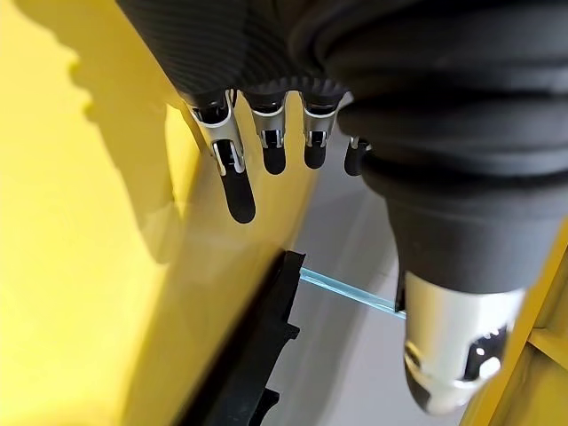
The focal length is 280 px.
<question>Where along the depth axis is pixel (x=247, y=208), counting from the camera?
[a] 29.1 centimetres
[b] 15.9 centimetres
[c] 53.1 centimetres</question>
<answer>b</answer>
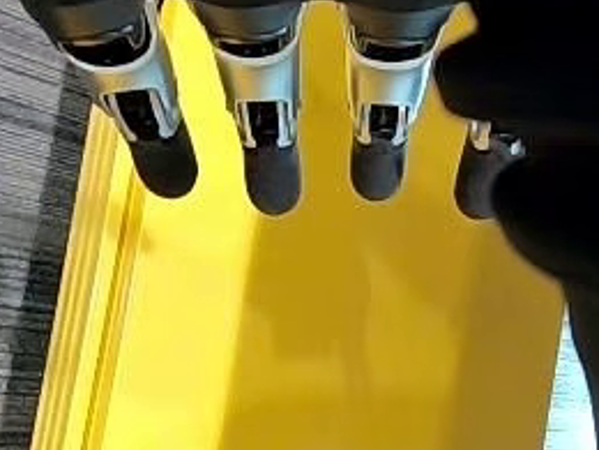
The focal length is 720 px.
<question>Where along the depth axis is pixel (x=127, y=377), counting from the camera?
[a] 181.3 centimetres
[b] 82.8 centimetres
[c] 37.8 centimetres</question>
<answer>c</answer>
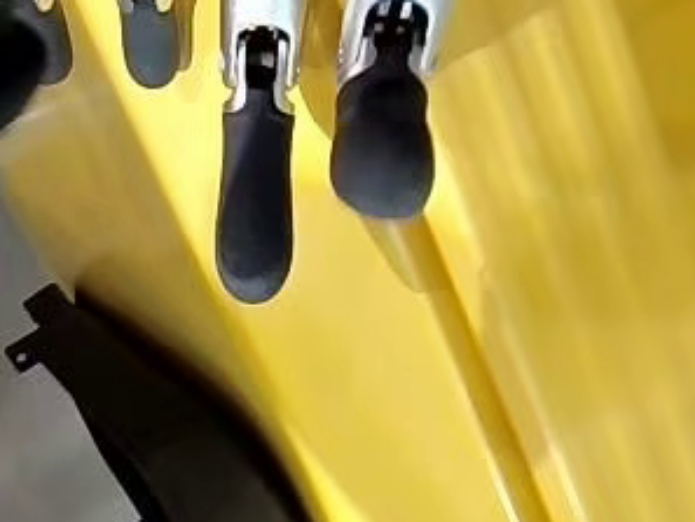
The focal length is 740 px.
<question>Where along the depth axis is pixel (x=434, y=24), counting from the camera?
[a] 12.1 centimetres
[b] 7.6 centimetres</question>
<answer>a</answer>
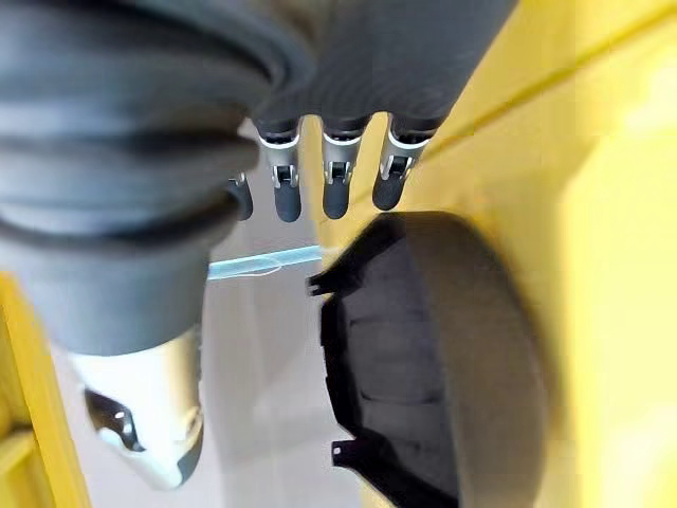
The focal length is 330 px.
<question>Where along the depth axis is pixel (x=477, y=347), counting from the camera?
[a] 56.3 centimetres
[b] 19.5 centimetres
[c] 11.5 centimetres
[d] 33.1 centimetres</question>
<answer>b</answer>
